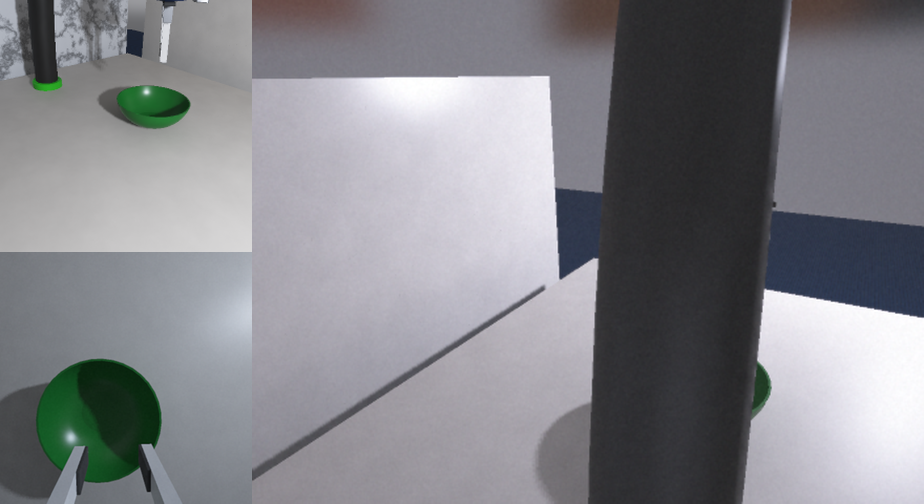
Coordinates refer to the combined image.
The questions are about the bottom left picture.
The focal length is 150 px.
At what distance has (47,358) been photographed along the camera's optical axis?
0.258m

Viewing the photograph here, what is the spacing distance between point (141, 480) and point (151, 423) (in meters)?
0.127

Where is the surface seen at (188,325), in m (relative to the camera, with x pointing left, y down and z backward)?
(-0.114, -0.095, -0.282)

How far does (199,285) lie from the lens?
0.282 m

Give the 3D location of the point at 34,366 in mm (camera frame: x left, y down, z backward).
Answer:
(161, -20, -256)

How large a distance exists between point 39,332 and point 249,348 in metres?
0.384

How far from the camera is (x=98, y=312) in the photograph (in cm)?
26.5

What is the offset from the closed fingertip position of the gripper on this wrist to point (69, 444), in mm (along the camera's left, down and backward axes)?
(83, 53, -131)

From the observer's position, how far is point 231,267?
28.7cm

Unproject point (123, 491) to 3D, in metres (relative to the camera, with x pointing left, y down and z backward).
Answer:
(0.006, 0.208, -0.277)

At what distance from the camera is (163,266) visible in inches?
10.82

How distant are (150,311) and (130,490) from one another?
1.081 feet

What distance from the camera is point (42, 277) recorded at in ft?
0.834

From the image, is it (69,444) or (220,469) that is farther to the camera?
(220,469)

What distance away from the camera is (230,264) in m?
0.287

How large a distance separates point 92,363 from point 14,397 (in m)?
0.159

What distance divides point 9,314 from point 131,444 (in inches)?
11.99

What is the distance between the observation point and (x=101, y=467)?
0.766 feet

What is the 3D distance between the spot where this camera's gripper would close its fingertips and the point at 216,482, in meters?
0.296

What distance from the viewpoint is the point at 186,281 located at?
28.0 centimetres

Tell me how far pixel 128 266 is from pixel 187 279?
109 millimetres

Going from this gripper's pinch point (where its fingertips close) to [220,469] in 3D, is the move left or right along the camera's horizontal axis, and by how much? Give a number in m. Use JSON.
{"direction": "right", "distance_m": 0.186}
